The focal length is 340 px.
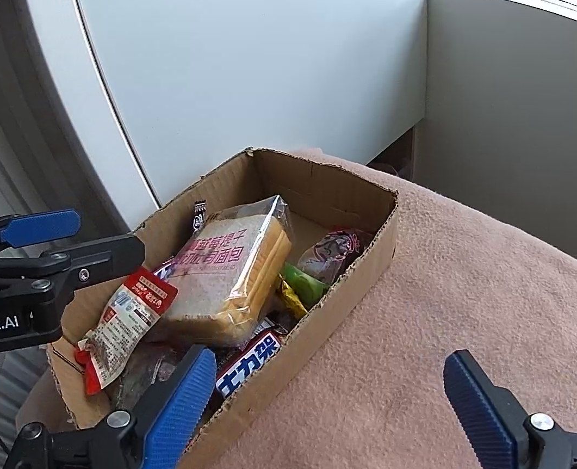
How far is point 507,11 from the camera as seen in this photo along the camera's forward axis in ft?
1.38

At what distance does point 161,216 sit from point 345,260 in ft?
0.53

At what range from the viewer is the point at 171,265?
0.26 metres

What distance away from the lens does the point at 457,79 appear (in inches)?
23.19

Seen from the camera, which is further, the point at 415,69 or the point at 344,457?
the point at 415,69

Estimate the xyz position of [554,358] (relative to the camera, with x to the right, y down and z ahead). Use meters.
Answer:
(0.190, 0.087, 0.173)

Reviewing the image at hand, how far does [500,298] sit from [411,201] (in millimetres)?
132

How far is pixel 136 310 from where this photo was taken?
226 mm

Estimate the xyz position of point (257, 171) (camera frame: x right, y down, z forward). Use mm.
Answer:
(-32, -64, 334)

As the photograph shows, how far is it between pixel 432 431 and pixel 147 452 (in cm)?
17.5

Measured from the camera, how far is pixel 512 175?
2.023 ft

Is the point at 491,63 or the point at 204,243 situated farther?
the point at 491,63

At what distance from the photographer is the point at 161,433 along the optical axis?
0.07 m

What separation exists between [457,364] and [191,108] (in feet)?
1.02

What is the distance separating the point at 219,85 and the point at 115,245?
0.24 meters

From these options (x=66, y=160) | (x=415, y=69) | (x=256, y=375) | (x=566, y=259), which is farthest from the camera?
(x=415, y=69)

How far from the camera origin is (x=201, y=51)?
0.933ft

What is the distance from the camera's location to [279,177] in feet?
1.05

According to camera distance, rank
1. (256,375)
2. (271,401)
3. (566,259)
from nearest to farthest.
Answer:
(256,375), (271,401), (566,259)

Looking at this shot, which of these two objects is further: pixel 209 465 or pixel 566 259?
pixel 566 259

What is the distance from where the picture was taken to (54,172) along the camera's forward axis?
0.33 meters

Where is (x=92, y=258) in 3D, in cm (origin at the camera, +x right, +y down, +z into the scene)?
(-8.2, 0.8, 12.2)

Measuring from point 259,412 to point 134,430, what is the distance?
0.471ft
